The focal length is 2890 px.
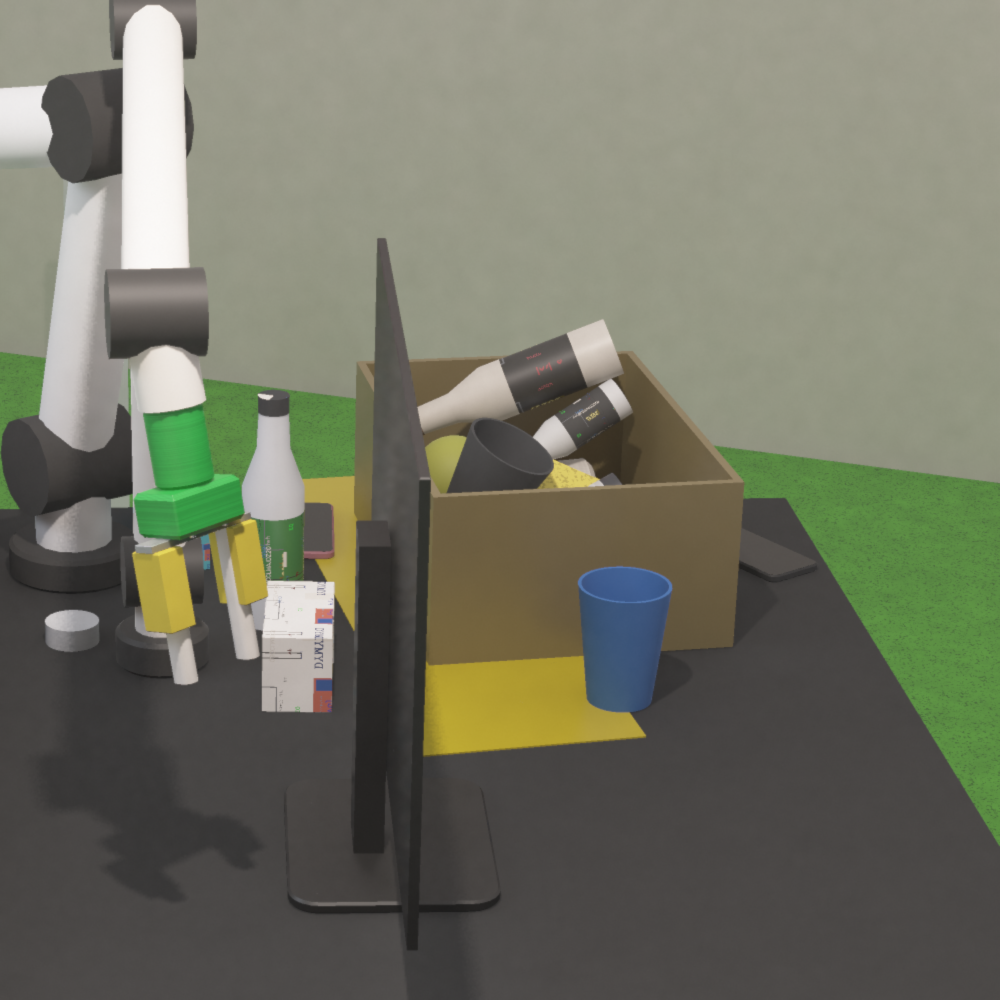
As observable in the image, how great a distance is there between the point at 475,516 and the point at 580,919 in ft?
1.685

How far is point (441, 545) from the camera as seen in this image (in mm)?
2685

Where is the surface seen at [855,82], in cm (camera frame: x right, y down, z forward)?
(69.8, -81.9, 567.2)

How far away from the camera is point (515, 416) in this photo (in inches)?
121.36

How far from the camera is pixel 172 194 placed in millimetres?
2250

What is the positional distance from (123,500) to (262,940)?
313.1cm

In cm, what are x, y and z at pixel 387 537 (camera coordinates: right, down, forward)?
(-8.9, 3.0, 227.8)

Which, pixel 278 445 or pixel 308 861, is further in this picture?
pixel 278 445

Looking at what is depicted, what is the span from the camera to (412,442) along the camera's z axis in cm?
202.8

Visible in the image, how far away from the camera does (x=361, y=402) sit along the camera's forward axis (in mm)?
3011

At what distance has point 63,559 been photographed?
285.2cm

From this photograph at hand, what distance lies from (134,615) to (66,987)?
62.1cm

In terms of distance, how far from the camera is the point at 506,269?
601.4 cm

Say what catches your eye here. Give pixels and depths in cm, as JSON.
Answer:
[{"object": "cap", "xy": [72, 630], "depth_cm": 272.5}, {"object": "bottle", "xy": [275, 496], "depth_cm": 274.4}]

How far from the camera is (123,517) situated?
3.057m

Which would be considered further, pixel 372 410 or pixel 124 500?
pixel 124 500

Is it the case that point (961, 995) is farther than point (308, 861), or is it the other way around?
point (308, 861)

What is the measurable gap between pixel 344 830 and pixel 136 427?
1.519 feet
